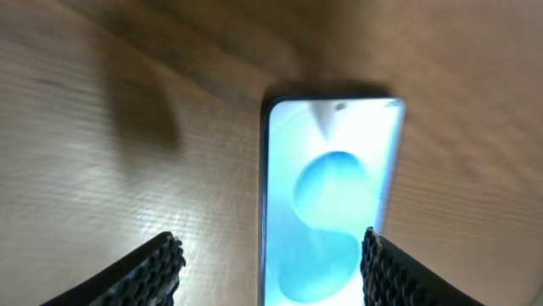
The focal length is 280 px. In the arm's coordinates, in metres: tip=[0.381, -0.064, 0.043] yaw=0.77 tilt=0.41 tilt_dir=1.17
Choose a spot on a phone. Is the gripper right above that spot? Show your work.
Phone: at (331, 137)
Spot straight below the gripper: (236, 194)
Gap right in the image ≈ 0.046 m
Gap up in the image ≈ 0.028 m
Image right, in the arm's axes = (cos(yaw), sin(yaw)) = (cos(0.77), sin(0.77)) = (0.718, 0.696)
Image up, in the arm's axes = (-sin(yaw), cos(yaw)) = (-0.696, 0.718)
Move = gap right × image right + gap up × image up = 0.046 × (0.718, 0.696) + 0.028 × (-0.696, 0.718) = (0.014, 0.052) m
Target = tip + move = (0.381, -0.064) + (0.014, 0.052) = (0.395, -0.012) m
Length of the move = √(0.014² + 0.052²) = 0.054 m
Lined up (within 0.02 m)? 0.054 ≥ 0.02, so no
